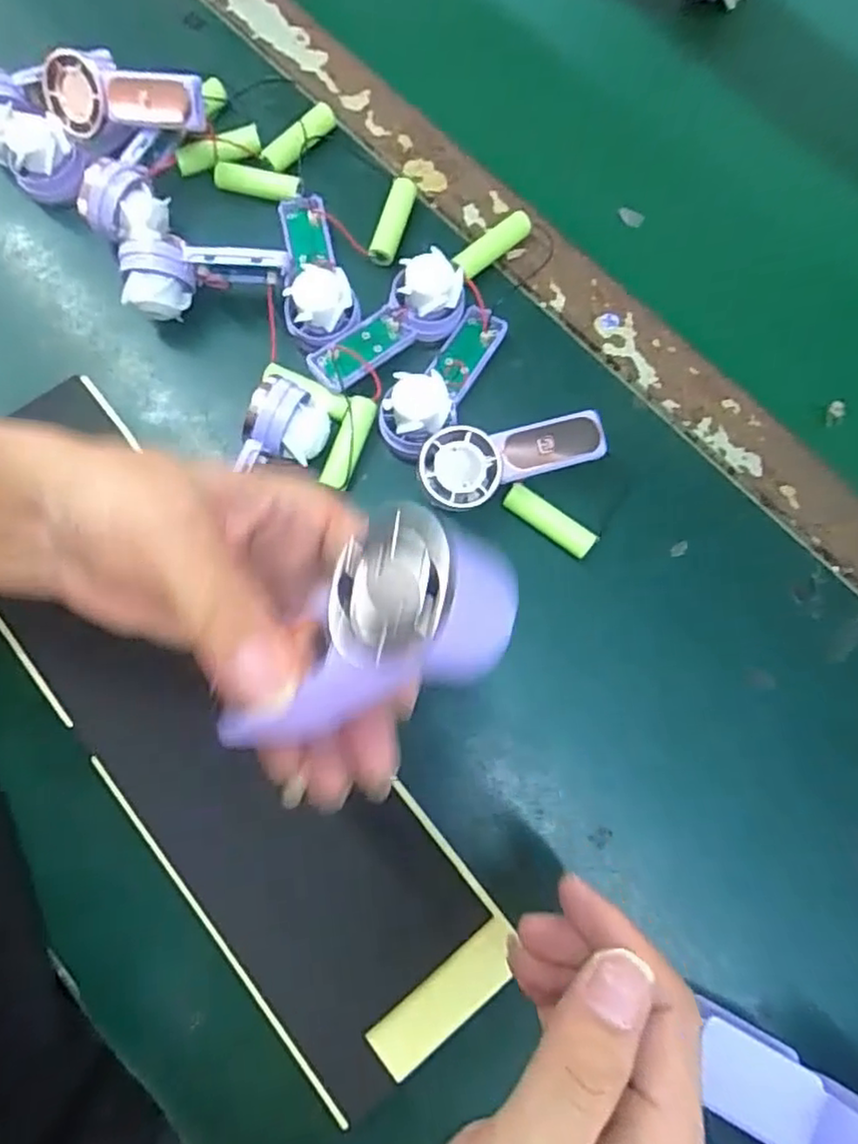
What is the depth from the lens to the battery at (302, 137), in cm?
39.4
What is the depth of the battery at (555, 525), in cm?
34.0
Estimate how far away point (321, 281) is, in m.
0.344
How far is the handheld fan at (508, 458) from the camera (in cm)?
33.4
